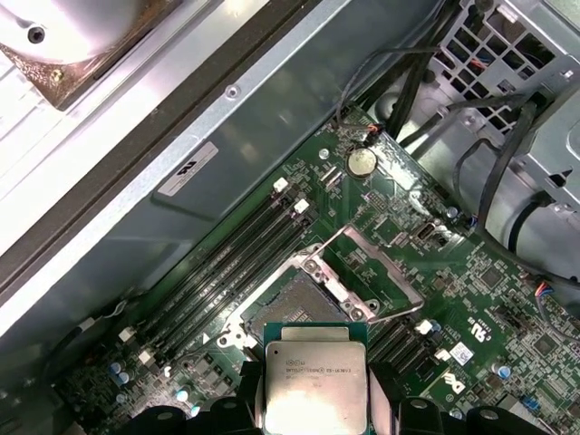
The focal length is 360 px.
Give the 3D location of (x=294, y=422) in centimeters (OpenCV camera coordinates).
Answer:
(0.2, 8.0, 14.2)

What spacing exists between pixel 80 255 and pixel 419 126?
0.25m

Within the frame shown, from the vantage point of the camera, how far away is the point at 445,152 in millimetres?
274

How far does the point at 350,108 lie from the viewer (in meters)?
0.26

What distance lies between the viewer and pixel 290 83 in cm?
15.4

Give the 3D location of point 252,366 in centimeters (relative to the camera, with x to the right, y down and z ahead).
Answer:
(-1.5, 5.9, 14.6)

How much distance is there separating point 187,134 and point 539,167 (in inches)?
6.68

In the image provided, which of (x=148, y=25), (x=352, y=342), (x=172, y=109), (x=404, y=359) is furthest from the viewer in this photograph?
(x=148, y=25)

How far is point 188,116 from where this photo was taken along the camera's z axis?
11.5 centimetres

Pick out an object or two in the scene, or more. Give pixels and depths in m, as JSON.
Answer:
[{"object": "cpu", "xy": [316, 391], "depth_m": 0.143}, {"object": "cover", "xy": [337, 288], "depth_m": 0.248}]

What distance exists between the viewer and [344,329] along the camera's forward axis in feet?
0.50

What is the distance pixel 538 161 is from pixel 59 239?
0.692 ft

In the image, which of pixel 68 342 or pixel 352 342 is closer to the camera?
pixel 352 342

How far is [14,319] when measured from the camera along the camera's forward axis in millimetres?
114

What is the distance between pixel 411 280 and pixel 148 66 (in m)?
0.27

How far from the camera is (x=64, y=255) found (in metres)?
0.12

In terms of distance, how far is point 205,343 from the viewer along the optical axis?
23.3cm

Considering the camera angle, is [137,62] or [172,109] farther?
[137,62]
